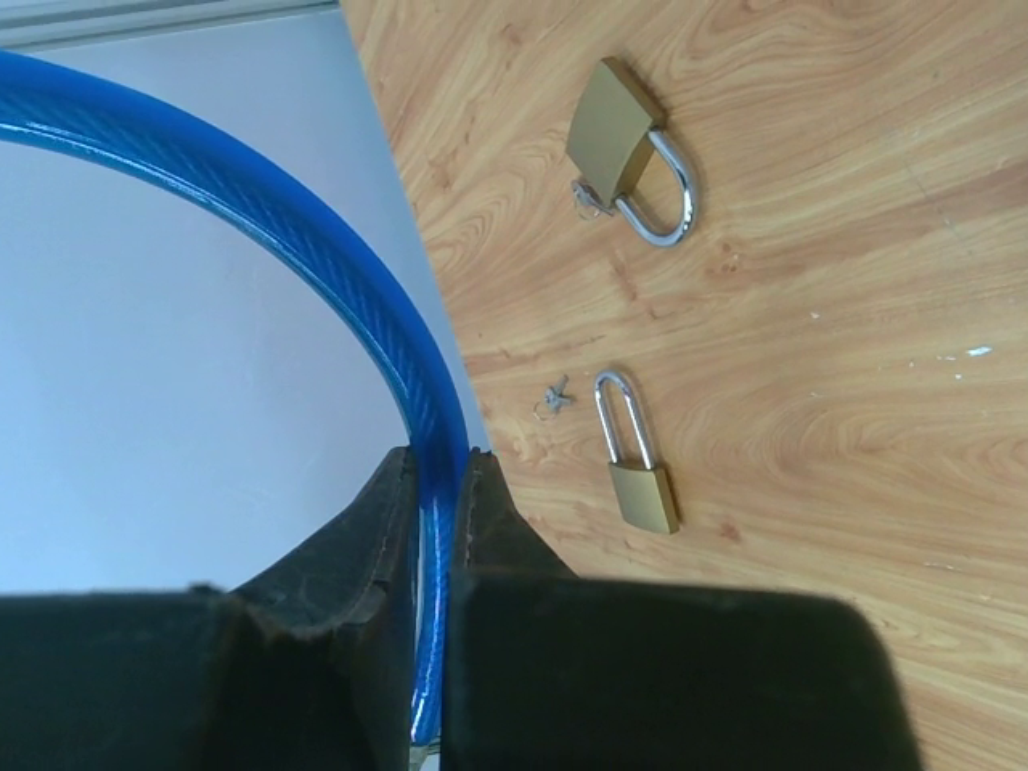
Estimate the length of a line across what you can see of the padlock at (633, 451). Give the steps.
Real size ≈ 11.2 cm
Opposite edges: (613, 371), (653, 530)
Size in pixels = √((653 − 613)² + (530 − 371)²) = 164 px
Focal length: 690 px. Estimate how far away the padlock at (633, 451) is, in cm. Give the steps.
Distance from the camera = focal length × real size ÷ size in pixels = 690 × 11.2 ÷ 164 = 47.1 cm
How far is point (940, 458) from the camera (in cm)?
28.0
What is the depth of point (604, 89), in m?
0.371
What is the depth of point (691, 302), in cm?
38.6
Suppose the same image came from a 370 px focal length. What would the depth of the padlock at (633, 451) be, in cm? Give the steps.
Distance from the camera = focal length × real size ÷ size in pixels = 370 × 11.2 ÷ 164 = 25.3 cm
